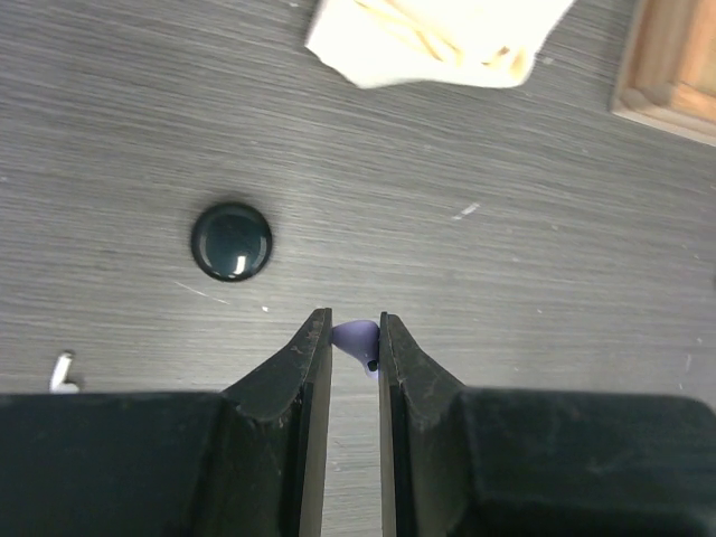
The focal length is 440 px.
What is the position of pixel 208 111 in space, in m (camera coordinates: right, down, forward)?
(-0.087, -0.092, 0.253)

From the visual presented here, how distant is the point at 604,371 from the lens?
405 millimetres

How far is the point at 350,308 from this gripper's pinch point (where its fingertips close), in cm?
16.1

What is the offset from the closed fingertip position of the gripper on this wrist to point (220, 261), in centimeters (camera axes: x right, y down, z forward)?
(-7.8, -2.2, 10.6)

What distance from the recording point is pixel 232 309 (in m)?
0.284

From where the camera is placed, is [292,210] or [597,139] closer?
[292,210]

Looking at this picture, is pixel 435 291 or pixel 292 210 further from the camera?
pixel 435 291

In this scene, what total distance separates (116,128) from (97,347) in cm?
13.0

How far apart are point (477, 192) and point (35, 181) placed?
27.5 cm

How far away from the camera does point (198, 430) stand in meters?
0.033

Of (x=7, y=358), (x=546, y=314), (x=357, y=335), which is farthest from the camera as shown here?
(x=546, y=314)

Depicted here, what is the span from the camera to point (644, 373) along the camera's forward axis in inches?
16.63

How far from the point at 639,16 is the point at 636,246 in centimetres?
18.1

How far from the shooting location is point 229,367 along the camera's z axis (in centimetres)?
29.3

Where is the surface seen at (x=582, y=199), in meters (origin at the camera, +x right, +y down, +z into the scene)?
(0.180, -0.057, 0.350)

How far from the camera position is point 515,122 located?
0.315 metres

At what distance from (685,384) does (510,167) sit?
0.320m

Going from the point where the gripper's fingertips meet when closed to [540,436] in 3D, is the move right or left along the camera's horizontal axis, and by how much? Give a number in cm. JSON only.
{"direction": "right", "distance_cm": 1.6}

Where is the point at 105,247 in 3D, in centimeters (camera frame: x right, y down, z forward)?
(-14.7, -1.3, 25.3)

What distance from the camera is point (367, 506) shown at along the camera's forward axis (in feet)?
1.167

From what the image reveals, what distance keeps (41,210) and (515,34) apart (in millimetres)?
293

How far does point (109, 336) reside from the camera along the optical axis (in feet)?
0.867

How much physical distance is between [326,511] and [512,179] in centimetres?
29.5

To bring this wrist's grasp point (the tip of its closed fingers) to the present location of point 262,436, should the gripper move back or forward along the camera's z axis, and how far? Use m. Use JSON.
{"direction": "back", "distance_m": 0.104}

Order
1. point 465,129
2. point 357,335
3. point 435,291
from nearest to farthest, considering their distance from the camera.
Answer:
1. point 357,335
2. point 465,129
3. point 435,291

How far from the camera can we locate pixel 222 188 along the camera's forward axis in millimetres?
265
